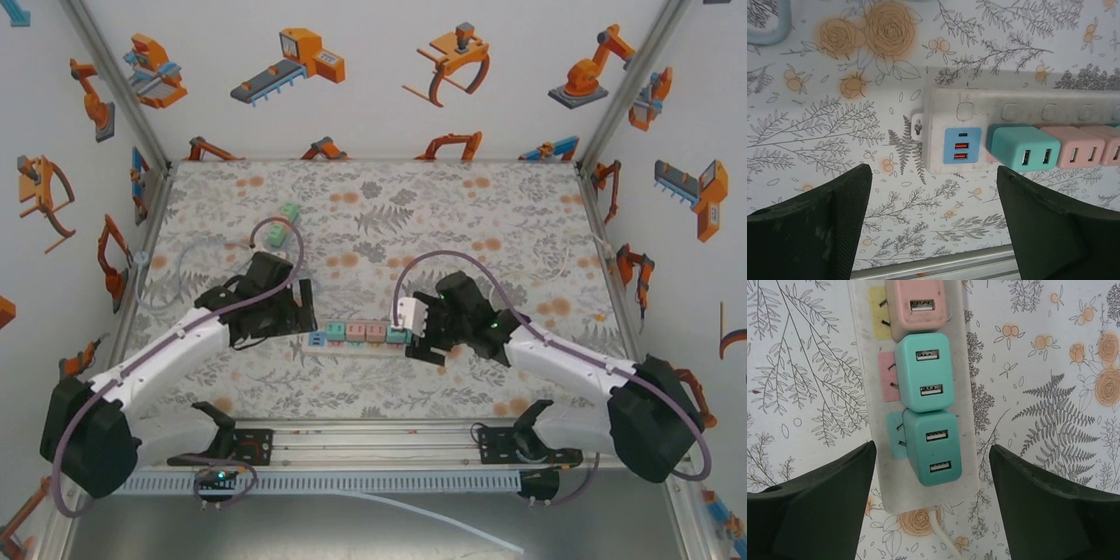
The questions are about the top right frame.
Input: From the camera's point of view, is the teal plug located at column 1026, row 154 or the spot at pixel column 810, row 145 farther away?
A) the spot at pixel column 810, row 145
B) the teal plug located at column 1026, row 154
Output: A
Input: How far does the spot at pixel column 826, row 33 lie from the point of view of this shot?
A) 17.9 cm
B) 12.3 cm
C) 8.5 cm
Output: A
Input: How far is the blue USB panel located at column 962, row 144 from me, looking through this camera?
A) 30.8 cm
B) 46.2 cm
C) 69.1 cm
D) 20.6 cm
Output: D
Input: Estimate the camera's range to the spot at pixel column 961, row 10.
A) 12.5 cm
B) 19.5 cm
Output: B
Input: Guess how far the spot at pixel column 803, row 62 is from the lens.
A) 39.4 cm
B) 185.6 cm
C) 85.6 cm
D) 18.2 cm
Output: D
Input: Depth of the spot at pixel column 954, row 41 from the viewer?
A) 41.1 cm
B) 20.2 cm
Output: B
Input: What distance separates the spot at pixel column 1078, row 245 from the camera?
A) 3.8 cm
B) 6.3 cm
Output: B
